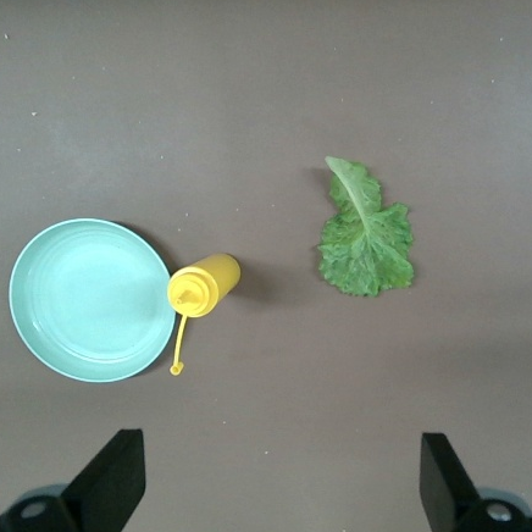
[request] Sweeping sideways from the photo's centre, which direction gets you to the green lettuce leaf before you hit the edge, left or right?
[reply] Right
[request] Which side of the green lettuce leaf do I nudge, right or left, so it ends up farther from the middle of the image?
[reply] Left
